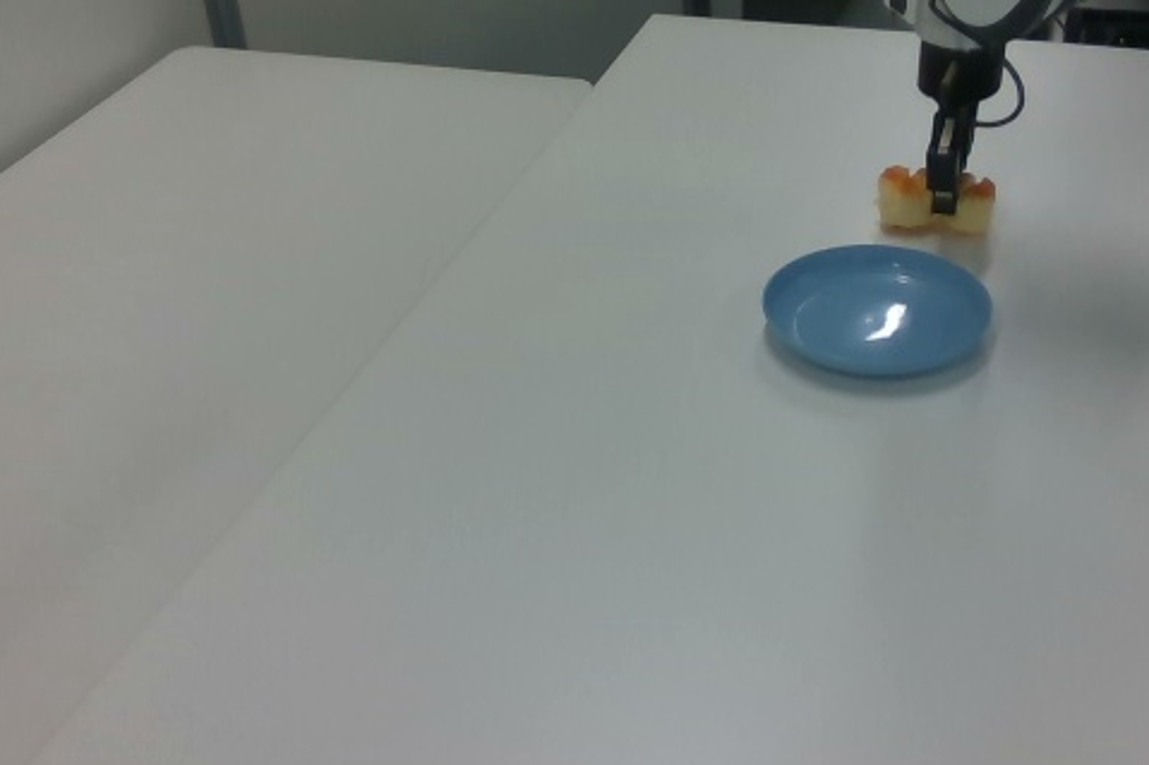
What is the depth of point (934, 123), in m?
1.351
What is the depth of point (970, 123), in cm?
133.9
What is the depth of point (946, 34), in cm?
127.3
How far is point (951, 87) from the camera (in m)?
1.305
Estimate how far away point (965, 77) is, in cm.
129.7
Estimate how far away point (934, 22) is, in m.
1.275
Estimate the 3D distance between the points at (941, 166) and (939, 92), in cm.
6.8
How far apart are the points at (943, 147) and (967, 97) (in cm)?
4.8
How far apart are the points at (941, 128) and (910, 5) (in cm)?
11.2
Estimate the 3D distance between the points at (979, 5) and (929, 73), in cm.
18.4
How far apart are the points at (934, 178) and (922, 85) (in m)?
0.087
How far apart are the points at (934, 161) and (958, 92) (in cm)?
6.4
